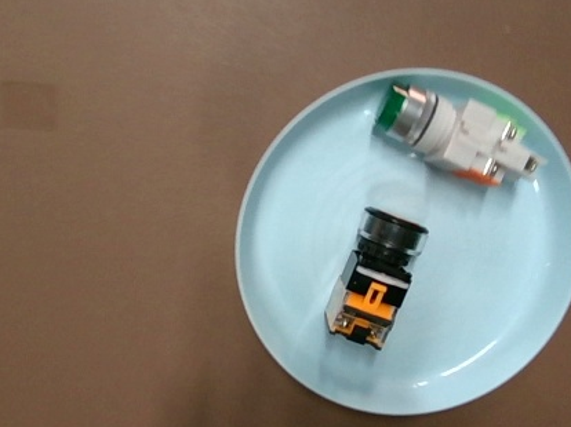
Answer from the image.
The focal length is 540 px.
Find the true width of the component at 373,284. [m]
Maybe 0.032 meters.
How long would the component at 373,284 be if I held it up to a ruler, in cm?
Maybe 6.5 centimeters.
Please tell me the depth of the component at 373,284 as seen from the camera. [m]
I'd estimate 0.262 meters.
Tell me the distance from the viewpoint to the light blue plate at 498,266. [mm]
295 millimeters, roughly.
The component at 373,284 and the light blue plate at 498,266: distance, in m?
Straight line: 0.083 meters.
